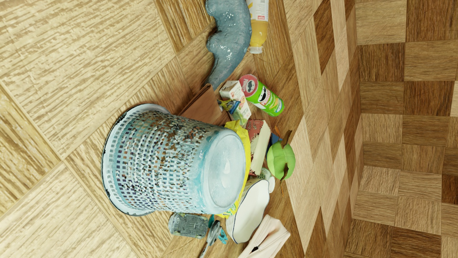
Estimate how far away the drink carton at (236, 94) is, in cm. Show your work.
Edge pixels: (227, 81), (245, 127)
Real span across the line of sight ≈ 14.0 cm
Span in pixels = sqrt((245 - 227)^2 + (127 - 81)^2) = 49 px
Focal length ≈ 330 px
Depth = focal length * real span / span in pixels = 330 * 14.0 / 49 = 94.3 cm
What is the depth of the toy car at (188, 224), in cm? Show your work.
Edge pixels: (168, 222), (208, 228)
Real span across the line of sight ≈ 9.5 cm
Span in pixels = sqrt((208 - 168)^2 + (228 - 222)^2) = 40 px
Depth = focal length * real span / span in pixels = 330 * 9.5 / 40 = 78.4 cm
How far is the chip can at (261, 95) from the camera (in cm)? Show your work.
Edge pixels: (239, 78), (280, 113)
Real span across the line of sight ≈ 17.1 cm
Span in pixels = sqrt((280 - 239)^2 + (113 - 78)^2) = 54 px
Depth = focal length * real span / span in pixels = 330 * 17.1 / 54 = 104.5 cm
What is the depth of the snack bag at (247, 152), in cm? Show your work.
Edge pixels: (237, 120), (227, 218)
Real span across the line of sight ≈ 24.8 cm
Span in pixels = sqrt((237 - 227)^2 + (218 - 120)^2) = 99 px
Depth = focal length * real span / span in pixels = 330 * 24.8 / 99 = 82.7 cm
